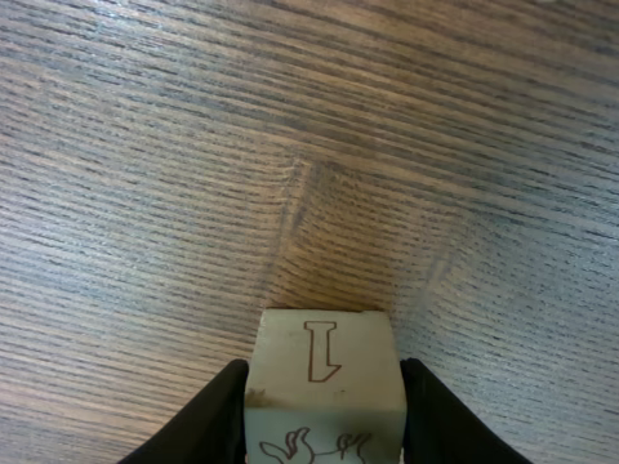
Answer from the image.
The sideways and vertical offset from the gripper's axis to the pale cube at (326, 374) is 0 mm right and 11 mm up.
